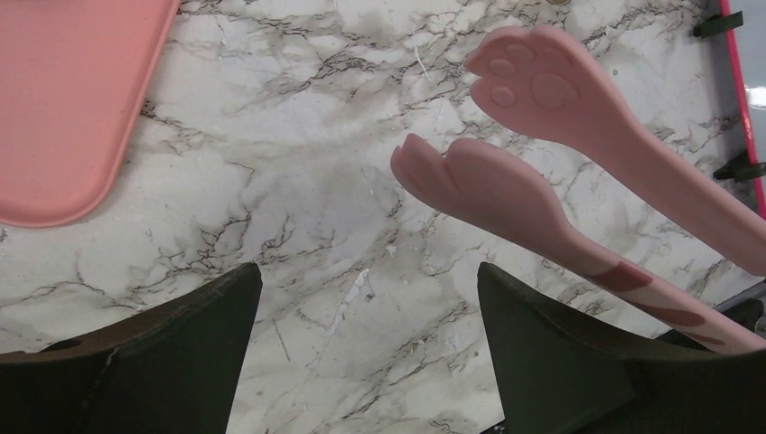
1. Sideways move to line up with the pink tray at (80, 45), please. Use a full sentence.
Compared with the fingertips, the pink tray at (80, 45) sits off to the side by 0.151 meters to the left.
2. Say how far the tool tip is from the pink tweezers at (544, 89). Reply in plain English.
Distance from the fingertips to the pink tweezers at (544, 89): 0.086 meters.
3. From the tips of the fingers, how far forward along the approach axis is the pink tray at (80, 45)? Use a full sentence.
The forward offset of the pink tray at (80, 45) from the gripper's fingertips along the tool axis is 0.119 meters.
